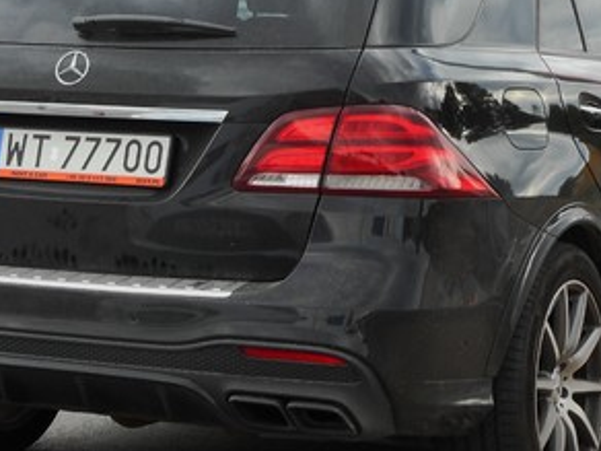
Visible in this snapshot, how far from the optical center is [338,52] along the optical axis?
17.0 ft

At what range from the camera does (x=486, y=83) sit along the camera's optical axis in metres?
5.42

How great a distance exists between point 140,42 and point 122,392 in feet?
2.80

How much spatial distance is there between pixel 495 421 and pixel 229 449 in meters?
1.53

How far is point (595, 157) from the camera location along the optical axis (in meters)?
5.92

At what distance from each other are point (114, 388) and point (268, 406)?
0.38 meters

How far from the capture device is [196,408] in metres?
5.12

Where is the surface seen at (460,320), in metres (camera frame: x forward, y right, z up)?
(5.20, 0.38, -0.23)

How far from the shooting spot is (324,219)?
5064mm

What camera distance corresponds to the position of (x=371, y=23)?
5239mm

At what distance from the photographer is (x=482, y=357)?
17.4 ft

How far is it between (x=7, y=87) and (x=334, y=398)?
1139 millimetres

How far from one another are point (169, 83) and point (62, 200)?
0.39m

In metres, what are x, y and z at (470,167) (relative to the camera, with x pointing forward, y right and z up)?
(5.24, 0.41, 0.14)

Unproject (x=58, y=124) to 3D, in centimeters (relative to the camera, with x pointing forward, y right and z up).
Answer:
(534, -59, 25)

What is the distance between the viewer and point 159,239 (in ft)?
17.0

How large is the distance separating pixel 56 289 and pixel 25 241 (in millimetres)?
176

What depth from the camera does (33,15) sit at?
5496mm
